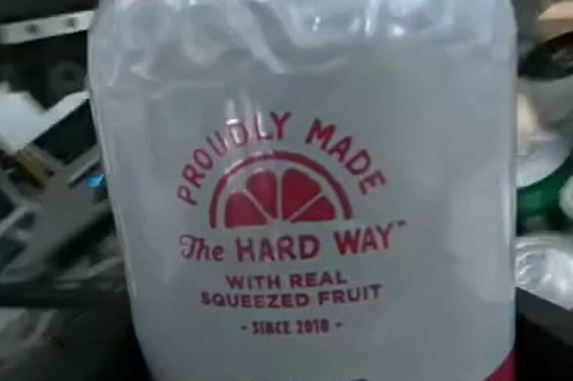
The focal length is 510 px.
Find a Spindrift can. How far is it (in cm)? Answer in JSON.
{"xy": [303, 43], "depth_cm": 5.5}
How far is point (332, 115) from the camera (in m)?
0.056
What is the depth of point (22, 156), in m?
2.825
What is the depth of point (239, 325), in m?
0.063
